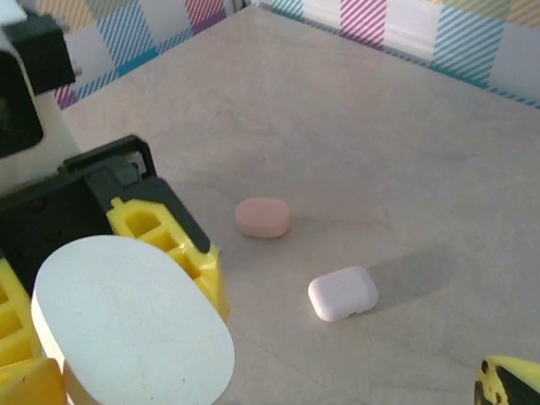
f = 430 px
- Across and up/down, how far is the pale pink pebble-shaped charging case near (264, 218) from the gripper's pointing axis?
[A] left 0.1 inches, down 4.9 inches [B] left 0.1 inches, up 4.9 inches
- A
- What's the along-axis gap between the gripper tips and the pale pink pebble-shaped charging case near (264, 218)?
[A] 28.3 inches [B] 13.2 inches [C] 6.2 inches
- B
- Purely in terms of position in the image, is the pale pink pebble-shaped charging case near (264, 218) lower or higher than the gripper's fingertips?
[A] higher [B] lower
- A
